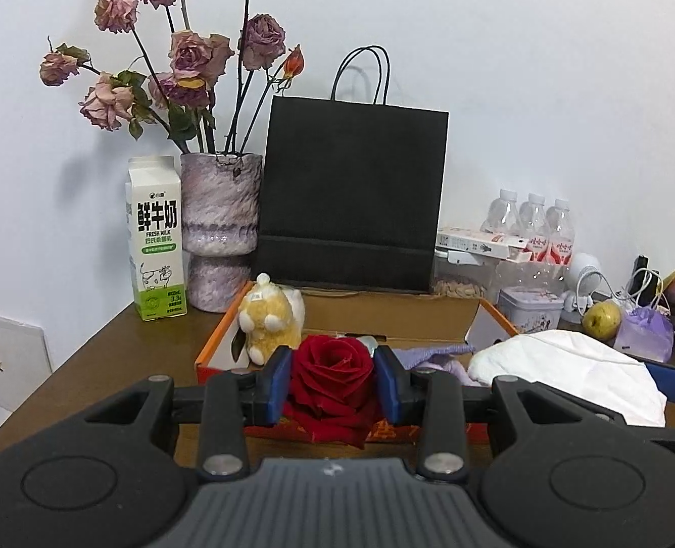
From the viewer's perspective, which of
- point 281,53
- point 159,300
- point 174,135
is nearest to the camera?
point 281,53

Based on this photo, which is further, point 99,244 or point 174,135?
point 99,244

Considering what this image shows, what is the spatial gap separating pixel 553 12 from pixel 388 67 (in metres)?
0.380

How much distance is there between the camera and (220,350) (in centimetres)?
33.6

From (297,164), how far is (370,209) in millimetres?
118

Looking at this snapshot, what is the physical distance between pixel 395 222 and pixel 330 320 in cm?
16.3

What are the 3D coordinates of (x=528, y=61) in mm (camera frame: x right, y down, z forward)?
(355, -388, 549)

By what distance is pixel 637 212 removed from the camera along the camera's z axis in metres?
0.633

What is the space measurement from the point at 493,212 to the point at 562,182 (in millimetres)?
167

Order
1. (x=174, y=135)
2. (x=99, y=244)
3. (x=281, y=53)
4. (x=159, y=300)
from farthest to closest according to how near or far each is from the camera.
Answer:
(x=99, y=244) > (x=159, y=300) > (x=174, y=135) > (x=281, y=53)

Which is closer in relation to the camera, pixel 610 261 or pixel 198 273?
pixel 198 273

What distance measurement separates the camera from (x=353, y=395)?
133 millimetres

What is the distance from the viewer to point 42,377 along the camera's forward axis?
2.338 feet

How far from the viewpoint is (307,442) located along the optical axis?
1.008ft

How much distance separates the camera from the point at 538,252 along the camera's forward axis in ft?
1.974

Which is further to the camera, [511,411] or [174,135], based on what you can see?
[174,135]

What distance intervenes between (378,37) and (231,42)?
0.250 meters

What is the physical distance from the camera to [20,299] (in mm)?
660

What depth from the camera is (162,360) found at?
40.9 cm

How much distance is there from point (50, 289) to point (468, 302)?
828 millimetres

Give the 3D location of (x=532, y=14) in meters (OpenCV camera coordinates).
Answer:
(0.375, -0.489, 0.518)

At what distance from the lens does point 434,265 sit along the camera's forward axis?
0.544 m

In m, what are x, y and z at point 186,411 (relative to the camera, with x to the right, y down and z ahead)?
(-0.041, 0.037, 0.091)
